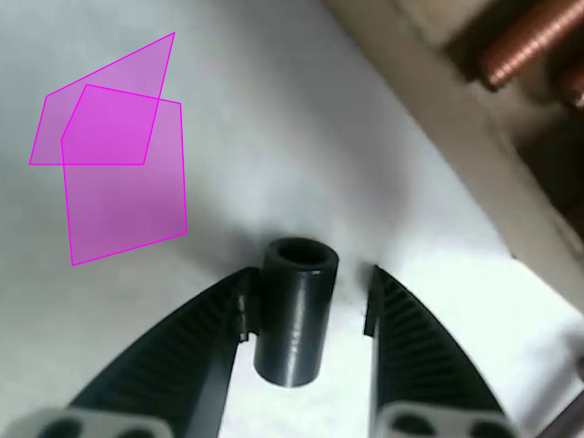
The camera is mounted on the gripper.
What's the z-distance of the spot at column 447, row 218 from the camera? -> About 12.4cm.
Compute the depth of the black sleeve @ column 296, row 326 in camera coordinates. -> About 12.2cm.
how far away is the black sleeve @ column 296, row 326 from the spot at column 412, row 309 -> About 3.1cm.
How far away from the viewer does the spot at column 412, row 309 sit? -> About 10.8cm.
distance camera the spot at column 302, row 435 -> About 15.8cm.
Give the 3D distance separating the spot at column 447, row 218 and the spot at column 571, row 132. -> About 3.6cm.
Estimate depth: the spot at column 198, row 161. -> About 11.8cm.
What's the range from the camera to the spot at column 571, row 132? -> About 11.4cm.
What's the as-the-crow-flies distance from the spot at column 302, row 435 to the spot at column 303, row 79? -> About 11.8cm.
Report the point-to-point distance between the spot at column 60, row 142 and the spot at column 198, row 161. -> About 3.5cm.
